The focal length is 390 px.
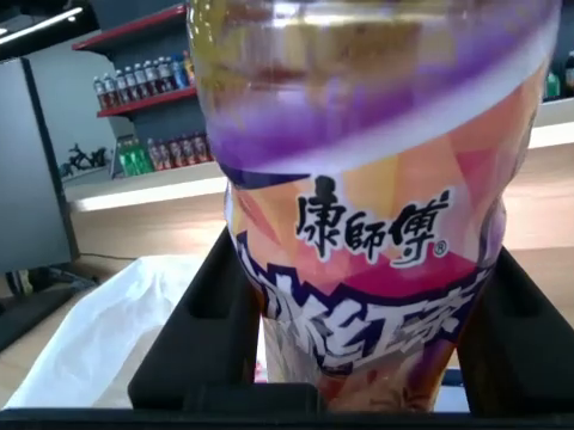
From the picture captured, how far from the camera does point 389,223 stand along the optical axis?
0.210ft

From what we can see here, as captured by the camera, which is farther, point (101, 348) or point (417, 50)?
point (101, 348)

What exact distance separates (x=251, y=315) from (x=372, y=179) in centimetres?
4.5

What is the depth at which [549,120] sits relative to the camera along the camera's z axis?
1.133 feet

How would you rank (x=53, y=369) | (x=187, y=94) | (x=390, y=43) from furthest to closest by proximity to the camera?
1. (x=187, y=94)
2. (x=53, y=369)
3. (x=390, y=43)

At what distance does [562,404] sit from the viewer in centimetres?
6.0

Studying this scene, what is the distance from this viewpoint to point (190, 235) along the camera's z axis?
66.6cm

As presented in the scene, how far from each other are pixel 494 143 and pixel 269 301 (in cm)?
5.5

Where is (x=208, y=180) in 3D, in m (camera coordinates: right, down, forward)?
(-0.091, -0.040, 0.476)

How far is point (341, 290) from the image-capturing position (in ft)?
0.237

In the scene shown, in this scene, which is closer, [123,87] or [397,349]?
[397,349]

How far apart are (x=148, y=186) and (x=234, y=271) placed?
1.532 ft

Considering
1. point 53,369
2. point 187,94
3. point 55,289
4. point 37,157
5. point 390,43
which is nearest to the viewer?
point 390,43

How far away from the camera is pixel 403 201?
0.062 meters

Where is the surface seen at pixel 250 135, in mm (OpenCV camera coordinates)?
(-6, -13, 63)

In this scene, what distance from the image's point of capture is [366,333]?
78 millimetres

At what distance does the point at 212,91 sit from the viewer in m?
0.065

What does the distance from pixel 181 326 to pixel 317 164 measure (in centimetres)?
4.4

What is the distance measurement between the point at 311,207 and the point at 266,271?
2.1cm

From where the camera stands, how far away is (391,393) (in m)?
0.093

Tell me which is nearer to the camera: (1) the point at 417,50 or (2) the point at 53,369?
(1) the point at 417,50

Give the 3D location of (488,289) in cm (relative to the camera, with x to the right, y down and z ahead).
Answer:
(4.5, 1.7, 8.4)

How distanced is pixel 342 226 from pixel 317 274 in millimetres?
12
